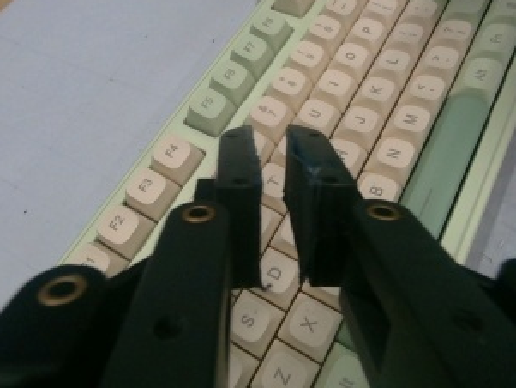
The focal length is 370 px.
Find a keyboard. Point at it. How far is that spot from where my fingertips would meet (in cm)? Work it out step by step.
Where the fingertips would meet: pixel (267, 166), depth ≈ 10.8 cm
Keyboard: pixel (390, 60), depth ≈ 17.4 cm
Ahead = object depth - fingertip depth = 17.4 - 10.8 = 6.6 cm
Right of the fingertips ≈ 6.0 cm
Down from the fingertips ≈ -5.2 cm
Total distance = √(ahead² + right² + down²) = √(6.6² + 6.0² + (-5.2)²) = 10.3 cm
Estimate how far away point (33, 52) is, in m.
0.278
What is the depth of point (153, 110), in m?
0.228
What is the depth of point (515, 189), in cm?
16.5
